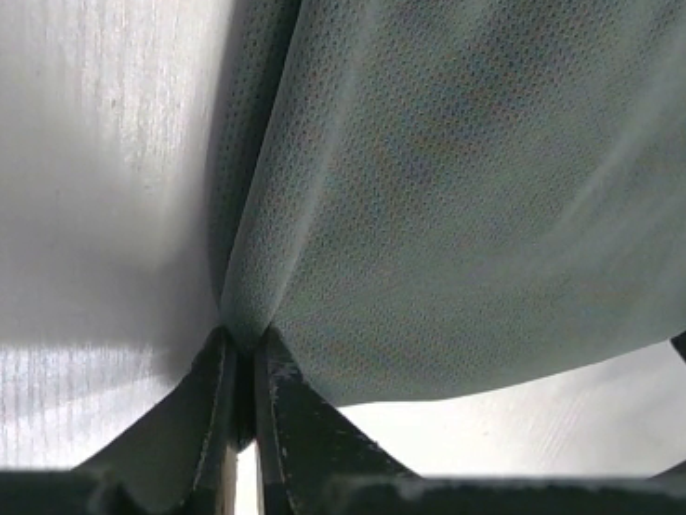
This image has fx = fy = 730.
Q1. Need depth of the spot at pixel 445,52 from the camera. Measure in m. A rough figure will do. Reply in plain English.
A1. The spot at pixel 445,52 is at a depth of 0.14 m.

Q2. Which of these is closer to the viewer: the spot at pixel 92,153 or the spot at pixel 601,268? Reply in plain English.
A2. Comparing the spot at pixel 92,153 with the spot at pixel 601,268, the nearer to the camera is the spot at pixel 92,153.

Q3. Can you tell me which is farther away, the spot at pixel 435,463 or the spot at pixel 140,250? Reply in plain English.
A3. Ranking the spot at pixel 435,463 and the spot at pixel 140,250 by depth, the farther comes out as the spot at pixel 435,463.

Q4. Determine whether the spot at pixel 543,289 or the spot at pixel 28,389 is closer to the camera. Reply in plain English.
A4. Between the spot at pixel 543,289 and the spot at pixel 28,389, the one closer to the camera is the spot at pixel 28,389.

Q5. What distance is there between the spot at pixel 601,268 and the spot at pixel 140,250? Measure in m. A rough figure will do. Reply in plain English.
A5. The vector from the spot at pixel 601,268 to the spot at pixel 140,250 has a length of 0.13 m.

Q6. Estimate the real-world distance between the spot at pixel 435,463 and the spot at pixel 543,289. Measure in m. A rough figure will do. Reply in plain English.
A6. In the real scene, the spot at pixel 435,463 and the spot at pixel 543,289 are separated by 0.08 m, point to point.

